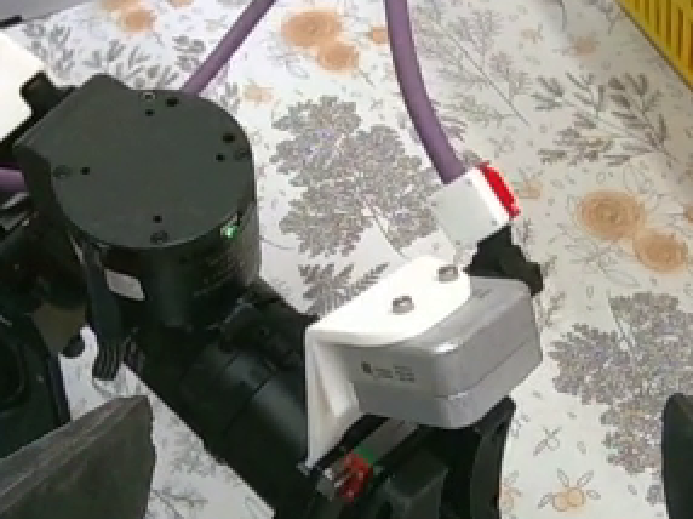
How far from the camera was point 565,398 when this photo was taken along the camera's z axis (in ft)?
1.633

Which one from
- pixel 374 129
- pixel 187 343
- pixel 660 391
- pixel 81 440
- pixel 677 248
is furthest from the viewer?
pixel 374 129

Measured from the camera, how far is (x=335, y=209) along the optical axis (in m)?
0.606

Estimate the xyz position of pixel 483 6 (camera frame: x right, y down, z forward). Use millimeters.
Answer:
(103, -189, 713)

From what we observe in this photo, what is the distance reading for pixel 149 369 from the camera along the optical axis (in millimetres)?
331

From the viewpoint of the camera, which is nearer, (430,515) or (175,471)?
(430,515)

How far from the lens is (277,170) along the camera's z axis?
634 millimetres

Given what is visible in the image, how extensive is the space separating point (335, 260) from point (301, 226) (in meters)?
0.038

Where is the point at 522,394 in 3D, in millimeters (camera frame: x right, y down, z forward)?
(94, 72, 504)

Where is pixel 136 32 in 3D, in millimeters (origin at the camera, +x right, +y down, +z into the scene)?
(-160, -174, 750)

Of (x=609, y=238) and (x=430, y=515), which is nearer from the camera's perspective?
(x=430, y=515)

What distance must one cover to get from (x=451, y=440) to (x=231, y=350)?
7.9 cm

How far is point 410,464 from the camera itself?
280 millimetres

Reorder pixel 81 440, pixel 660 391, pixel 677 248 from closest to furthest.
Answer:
pixel 81 440
pixel 660 391
pixel 677 248

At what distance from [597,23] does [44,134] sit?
504mm

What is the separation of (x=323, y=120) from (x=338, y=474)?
41.8 cm

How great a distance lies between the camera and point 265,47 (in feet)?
2.355

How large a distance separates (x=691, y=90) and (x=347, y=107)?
9.18 inches

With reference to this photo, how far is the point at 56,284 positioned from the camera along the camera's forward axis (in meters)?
0.338

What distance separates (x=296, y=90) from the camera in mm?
682

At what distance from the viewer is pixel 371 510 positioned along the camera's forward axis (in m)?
0.277

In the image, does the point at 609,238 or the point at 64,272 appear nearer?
the point at 64,272

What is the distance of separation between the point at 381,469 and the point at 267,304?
81 mm
